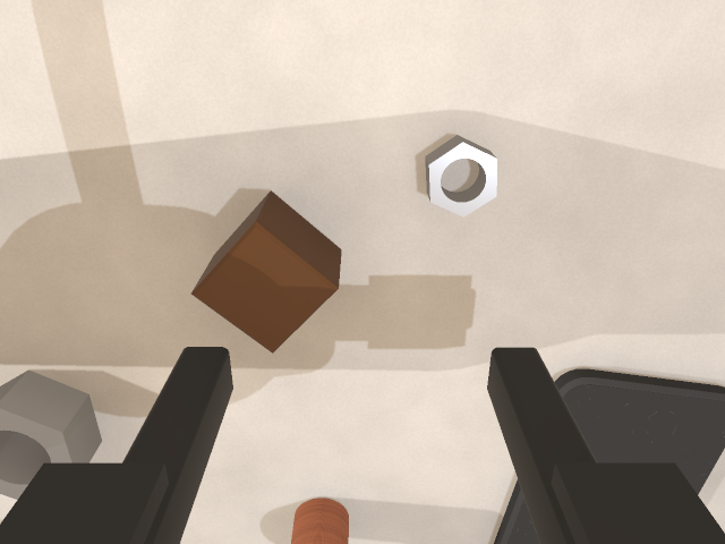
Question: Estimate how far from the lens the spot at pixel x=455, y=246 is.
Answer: 0.177m.

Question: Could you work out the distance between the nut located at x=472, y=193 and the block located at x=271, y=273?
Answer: 0.064m.

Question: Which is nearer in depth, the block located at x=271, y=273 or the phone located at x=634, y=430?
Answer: The block.

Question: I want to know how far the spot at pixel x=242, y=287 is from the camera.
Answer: 0.150m.

